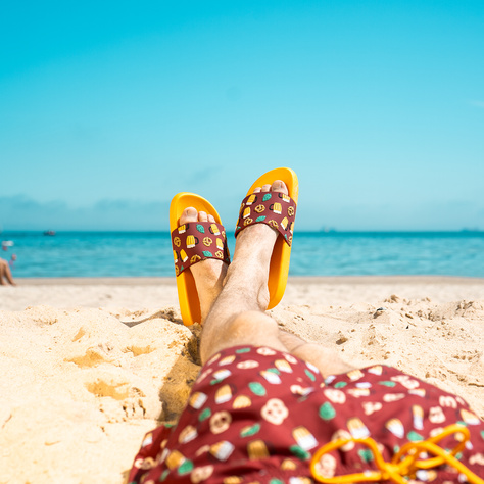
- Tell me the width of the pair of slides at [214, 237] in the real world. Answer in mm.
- 259mm
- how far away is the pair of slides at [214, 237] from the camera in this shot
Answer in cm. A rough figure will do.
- 115cm
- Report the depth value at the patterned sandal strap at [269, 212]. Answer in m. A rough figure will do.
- 1.17m
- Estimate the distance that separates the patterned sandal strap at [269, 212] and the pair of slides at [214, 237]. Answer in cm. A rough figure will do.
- 11cm
